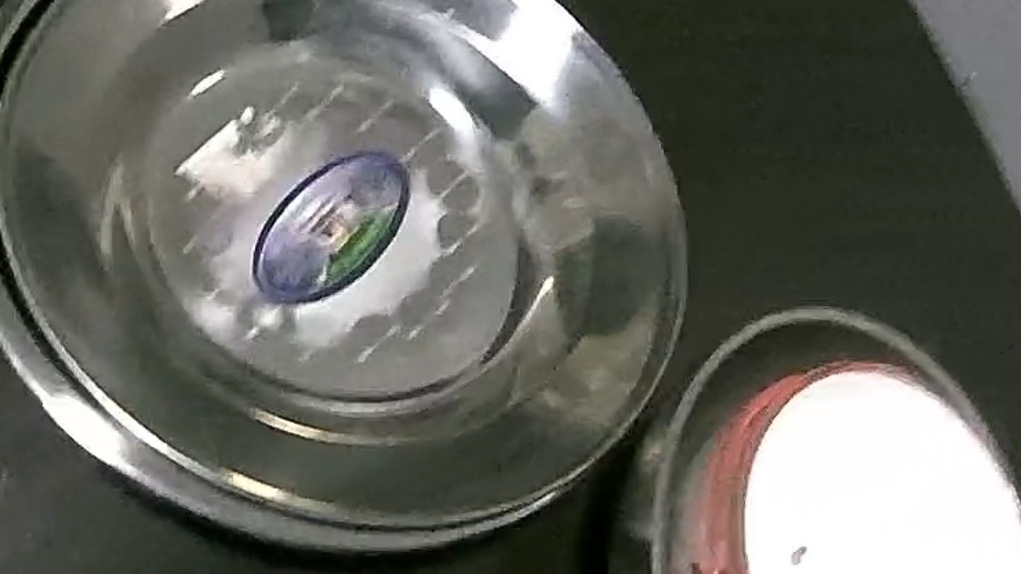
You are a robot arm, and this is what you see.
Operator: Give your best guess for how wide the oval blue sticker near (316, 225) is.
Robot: around 25 mm
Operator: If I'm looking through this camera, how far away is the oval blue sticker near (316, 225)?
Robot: around 234 mm
